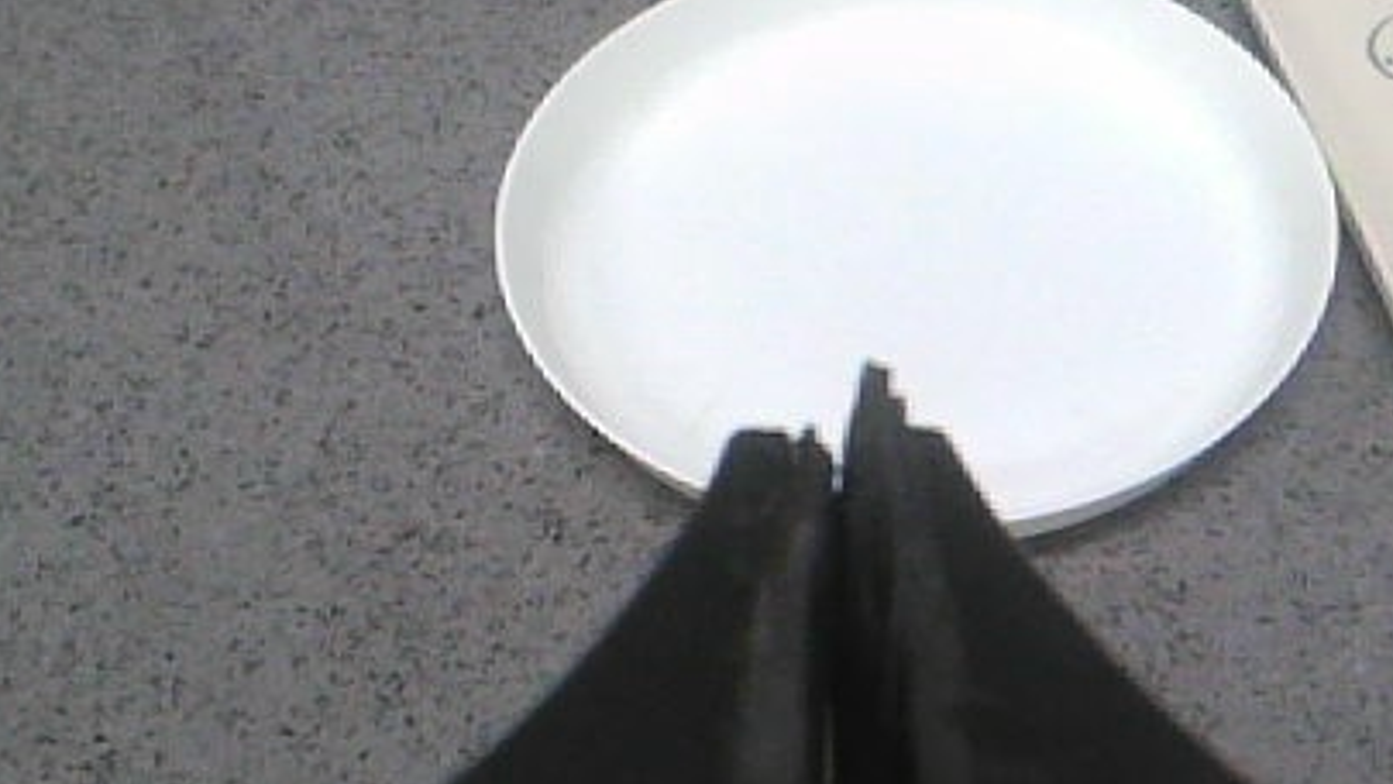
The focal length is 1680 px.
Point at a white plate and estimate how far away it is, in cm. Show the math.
Position in the image: (985, 173)
Edges: (508, 173), (1330, 281)
Apparent span = √((1330 - 508)² + (281 - 173)²) = 829 px
Real span ≈ 18.4 cm
Distance from the camera = focal length × real span / apparent span = 1680 × 18.4 / 829 = 37.3 cm
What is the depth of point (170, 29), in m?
0.466
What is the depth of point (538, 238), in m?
0.382
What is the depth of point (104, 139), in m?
0.432
